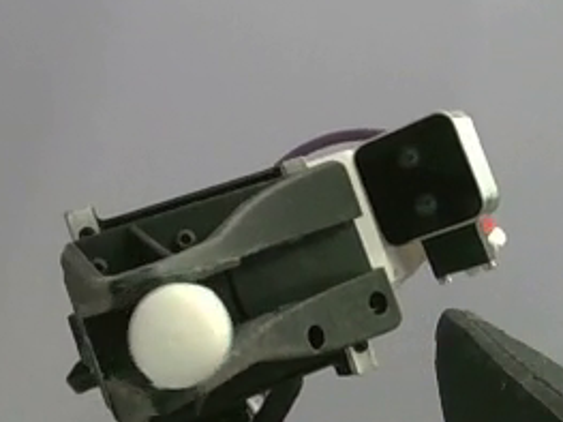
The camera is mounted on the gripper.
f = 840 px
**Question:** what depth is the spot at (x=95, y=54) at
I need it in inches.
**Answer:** The spot at (x=95, y=54) is at a depth of 29.3 in.

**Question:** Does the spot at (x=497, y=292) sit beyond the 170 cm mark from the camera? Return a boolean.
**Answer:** false

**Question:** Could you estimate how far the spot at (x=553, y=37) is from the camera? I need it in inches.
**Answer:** The estimated depth of the spot at (x=553, y=37) from the camera is 31.8 in.

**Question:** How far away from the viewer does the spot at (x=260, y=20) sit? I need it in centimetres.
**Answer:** The range from the camera to the spot at (x=260, y=20) is 76.1 cm.

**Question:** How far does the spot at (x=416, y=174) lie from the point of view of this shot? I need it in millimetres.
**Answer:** The distance from the camera to the spot at (x=416, y=174) is 317 mm.

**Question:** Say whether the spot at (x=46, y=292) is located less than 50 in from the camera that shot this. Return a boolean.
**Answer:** true

